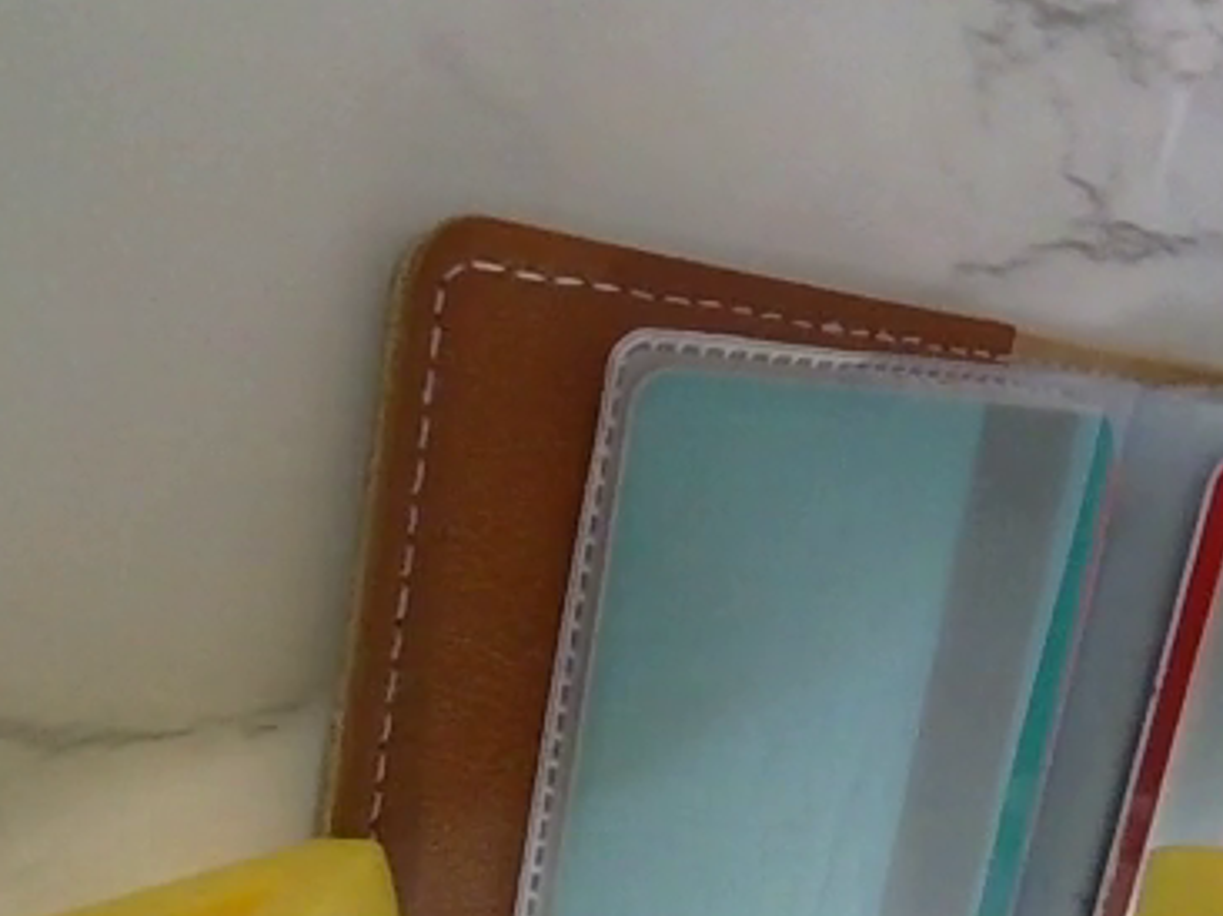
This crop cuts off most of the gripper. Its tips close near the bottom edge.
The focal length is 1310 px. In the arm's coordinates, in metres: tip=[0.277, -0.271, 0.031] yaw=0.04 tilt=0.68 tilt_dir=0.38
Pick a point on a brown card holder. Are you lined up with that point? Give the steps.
Brown card holder: at (509, 325)
Spot straight below the gripper: (674, 839)
Offset right in the picture ~ -0.010 m
Offset up in the picture ~ 0.041 m
Picture right, in the arm's axes = (cos(yaw), sin(yaw)) = (cos(0.04), sin(0.04)) = (0.999, 0.040)
Picture up, in the arm's axes = (-sin(yaw), cos(yaw)) = (-0.040, 0.999)
Move = offset right * picture right + offset up * picture up = -0.010 * (0.999, 0.040) + 0.041 * (-0.040, 0.999) = (-0.012, 0.041) m
New position = tip + move = (0.277, -0.271) + (-0.012, 0.041) = (0.265, -0.230) m
Distance to move = sqrt((-0.012)**2 + 0.041**2) = 0.043 m
Lined up (within 0.02 m)? 0.043 >= 0.02, so no
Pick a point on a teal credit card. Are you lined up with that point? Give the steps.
Teal credit card: at (830, 576)
Spot straight below the gripper: (674, 839)
Offset right in the picture ~ 0.015 m
Offset up in the picture ~ 0.019 m
Picture right, in the arm's axes = (cos(yaw), sin(yaw)) = (cos(0.04), sin(0.04)) = (0.999, 0.040)
Picture up, in the arm's axes = (-sin(yaw), cos(yaw)) = (-0.040, 0.999)
Move = offset right * picture right + offset up * picture up = 0.015 * (0.999, 0.040) + 0.019 * (-0.040, 0.999) = (0.014, 0.020) m
New position = tip + move = (0.277, -0.271) + (0.014, 0.020) = (0.291, -0.251) m
Distance to move = sqrt(0.014**2 + 0.020**2) = 0.024 m
Lined up (within 0.02 m)? 0.024 >= 0.02, so no
